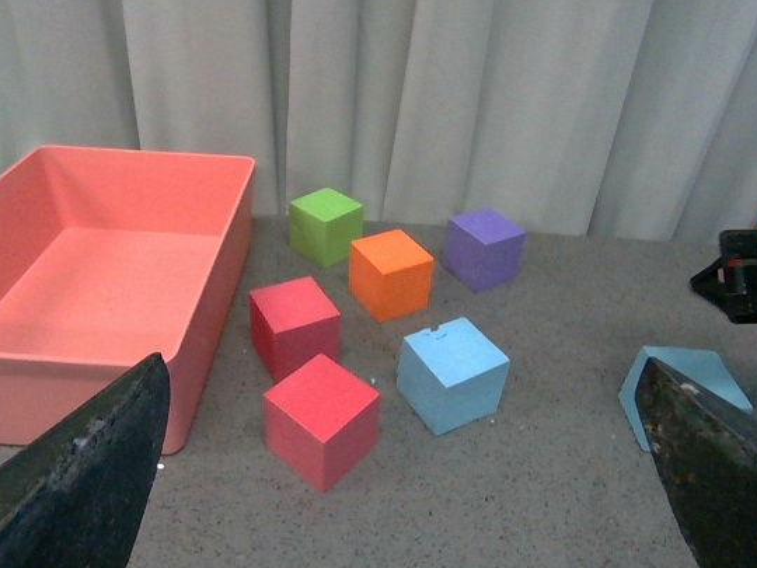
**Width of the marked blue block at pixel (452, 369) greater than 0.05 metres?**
yes

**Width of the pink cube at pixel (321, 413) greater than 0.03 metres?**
yes

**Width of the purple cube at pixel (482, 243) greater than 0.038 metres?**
yes

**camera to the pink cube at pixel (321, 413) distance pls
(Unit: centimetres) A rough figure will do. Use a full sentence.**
The camera sees the pink cube at pixel (321, 413) at a depth of 38 centimetres.

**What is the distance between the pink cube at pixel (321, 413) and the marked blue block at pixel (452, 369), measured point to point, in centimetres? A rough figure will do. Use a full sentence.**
Measured point to point, the pink cube at pixel (321, 413) and the marked blue block at pixel (452, 369) are 11 centimetres apart.

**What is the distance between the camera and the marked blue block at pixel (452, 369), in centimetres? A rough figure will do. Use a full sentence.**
The marked blue block at pixel (452, 369) lies at roughly 42 centimetres from the camera.

